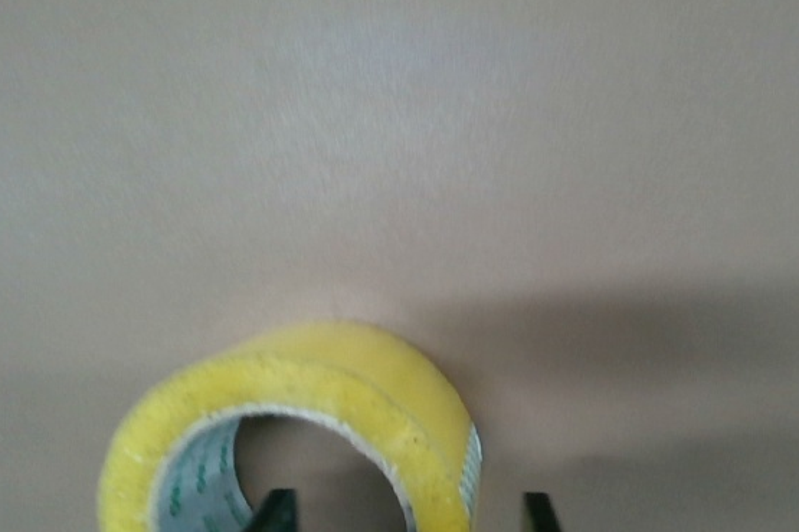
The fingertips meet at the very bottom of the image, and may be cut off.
From the jaws, how far left or right is the tape @ (x=405, y=401)?
0.001m left

At what distance from the camera does the tape @ (x=405, y=401) appear?
[A] 0.097m [B] 0.147m
[B]

In the wrist cam, what up/down offset separates the end effector's pointing axis from the tape @ (x=405, y=401)?
[A] 0.039m up [B] 0.039m down
[A]

